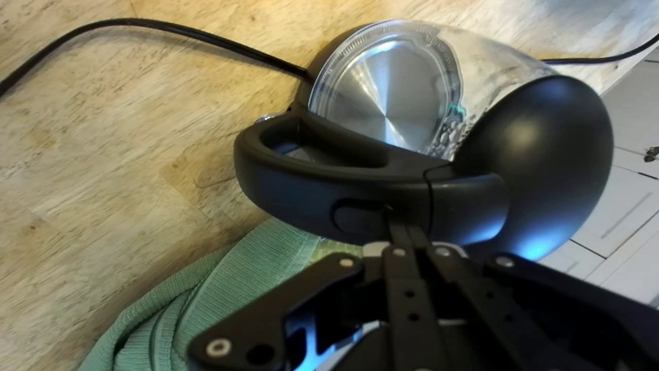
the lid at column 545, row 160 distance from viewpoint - 0.187 metres
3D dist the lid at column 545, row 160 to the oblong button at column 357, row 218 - 0.098 metres
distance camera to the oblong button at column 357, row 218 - 0.185 metres
